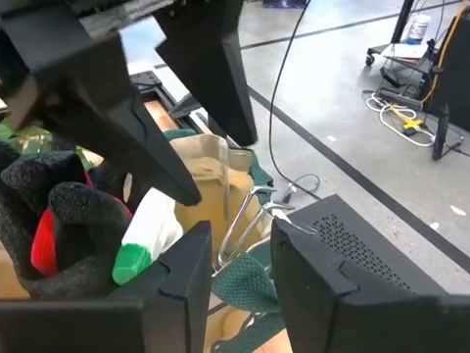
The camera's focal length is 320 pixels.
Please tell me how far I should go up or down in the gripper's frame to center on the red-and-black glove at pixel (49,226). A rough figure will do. It's 2 cm down in the gripper's frame.
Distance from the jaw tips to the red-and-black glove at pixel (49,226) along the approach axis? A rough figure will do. Something like 4 cm.
